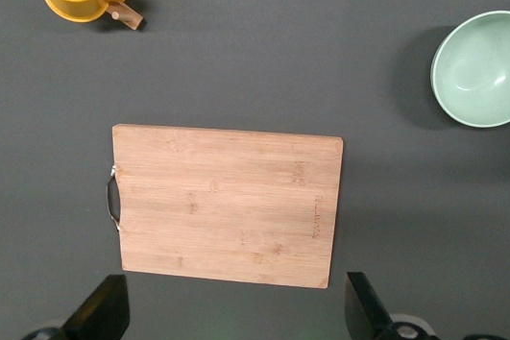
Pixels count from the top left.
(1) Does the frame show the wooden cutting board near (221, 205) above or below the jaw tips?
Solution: above
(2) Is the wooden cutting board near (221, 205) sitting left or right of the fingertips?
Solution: left
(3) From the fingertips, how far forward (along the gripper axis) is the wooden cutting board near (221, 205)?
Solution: 0.385 metres
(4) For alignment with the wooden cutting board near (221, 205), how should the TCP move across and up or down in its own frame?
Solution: 0.049 metres to the left, 0.043 metres down
